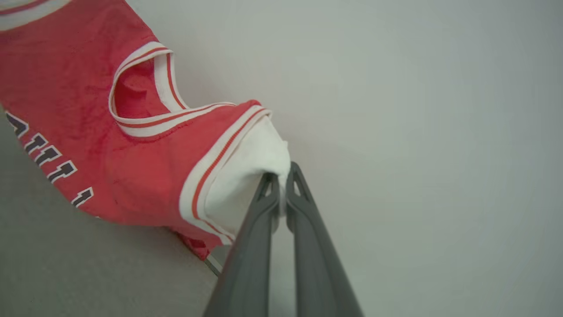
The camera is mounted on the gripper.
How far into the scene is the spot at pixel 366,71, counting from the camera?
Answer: The depth is 23.3 centimeters.
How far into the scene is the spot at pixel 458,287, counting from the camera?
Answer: The depth is 28.2 centimeters.
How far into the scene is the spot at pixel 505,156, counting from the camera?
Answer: The depth is 20.7 centimeters.
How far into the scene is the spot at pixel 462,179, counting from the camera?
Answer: The depth is 23.2 centimeters.
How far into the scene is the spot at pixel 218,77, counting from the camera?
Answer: The depth is 32.1 centimeters.
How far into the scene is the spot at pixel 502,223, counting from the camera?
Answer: The depth is 23.0 centimeters.
